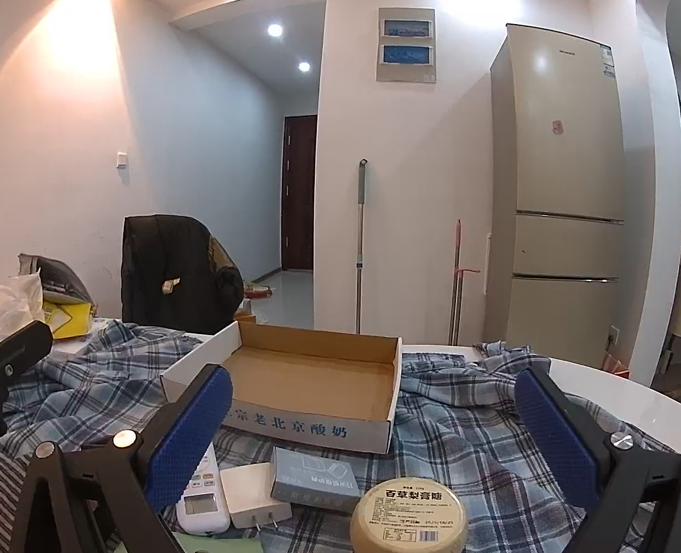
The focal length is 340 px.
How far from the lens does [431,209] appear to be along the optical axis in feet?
5.423

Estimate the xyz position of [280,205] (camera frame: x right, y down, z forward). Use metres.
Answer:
(-0.834, -0.977, 4.525)

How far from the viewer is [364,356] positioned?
0.439 meters

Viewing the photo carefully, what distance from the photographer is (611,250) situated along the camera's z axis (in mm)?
1051

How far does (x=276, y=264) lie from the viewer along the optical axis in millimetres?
4542

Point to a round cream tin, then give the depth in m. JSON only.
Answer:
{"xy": [408, 526], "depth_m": 0.151}

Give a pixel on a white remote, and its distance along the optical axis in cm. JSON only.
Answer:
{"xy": [203, 499], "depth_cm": 19.4}

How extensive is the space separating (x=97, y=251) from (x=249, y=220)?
2.140 meters

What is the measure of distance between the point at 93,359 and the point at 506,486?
19.85 inches

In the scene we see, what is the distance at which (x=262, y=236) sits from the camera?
13.307 ft

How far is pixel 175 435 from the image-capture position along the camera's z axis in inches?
2.83

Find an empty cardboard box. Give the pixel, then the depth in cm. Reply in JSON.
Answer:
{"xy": [312, 381], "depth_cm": 39.5}

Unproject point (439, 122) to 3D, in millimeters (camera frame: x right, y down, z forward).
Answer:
(499, -796, 1559)

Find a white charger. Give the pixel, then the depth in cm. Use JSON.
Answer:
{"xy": [252, 499], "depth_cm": 19.6}

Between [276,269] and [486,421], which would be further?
[276,269]

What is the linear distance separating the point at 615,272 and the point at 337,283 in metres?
1.391

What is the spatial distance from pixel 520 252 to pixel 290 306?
7.487 feet

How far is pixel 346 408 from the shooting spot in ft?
1.122

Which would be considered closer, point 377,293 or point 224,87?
point 377,293

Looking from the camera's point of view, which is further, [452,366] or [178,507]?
[452,366]

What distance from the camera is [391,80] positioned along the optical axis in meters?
1.567

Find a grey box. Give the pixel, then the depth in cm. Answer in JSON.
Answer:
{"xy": [315, 477], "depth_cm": 21.1}
